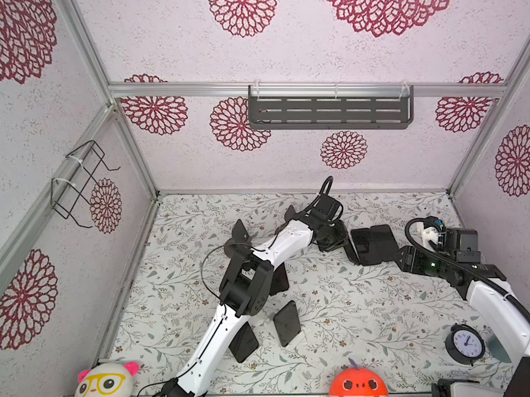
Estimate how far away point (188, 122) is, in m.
1.050
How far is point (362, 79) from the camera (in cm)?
94.8
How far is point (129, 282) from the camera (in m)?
1.013
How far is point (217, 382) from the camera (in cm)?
80.4
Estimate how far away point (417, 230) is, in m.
0.801
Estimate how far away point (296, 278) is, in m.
0.997
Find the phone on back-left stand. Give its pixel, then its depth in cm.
(378, 239), 111.8 cm
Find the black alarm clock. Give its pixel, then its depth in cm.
(463, 343), 84.0 cm
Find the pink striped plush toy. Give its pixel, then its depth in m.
(101, 392), 0.722 m
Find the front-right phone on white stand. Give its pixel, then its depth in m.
(287, 324), 0.924 m
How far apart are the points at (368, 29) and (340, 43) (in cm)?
7.9
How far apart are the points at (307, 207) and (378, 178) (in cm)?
49.3
